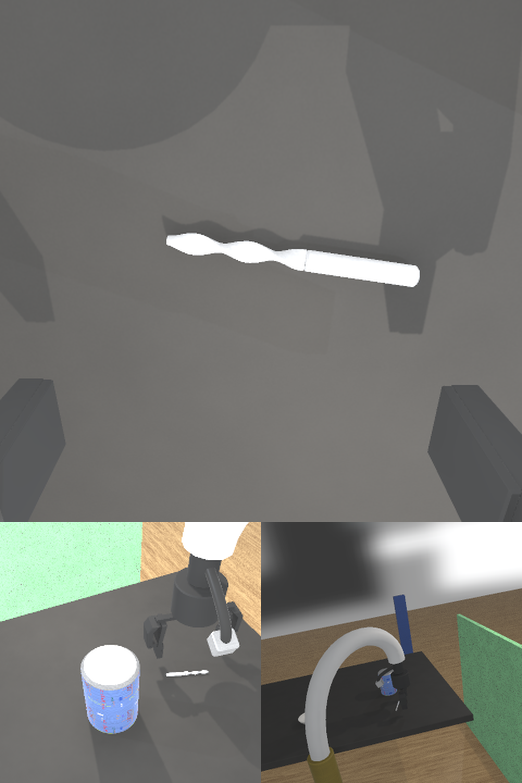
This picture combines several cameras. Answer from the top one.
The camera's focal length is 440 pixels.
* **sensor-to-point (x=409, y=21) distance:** 10 cm.
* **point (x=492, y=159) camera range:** 11 cm.
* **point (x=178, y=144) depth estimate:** 11 cm.
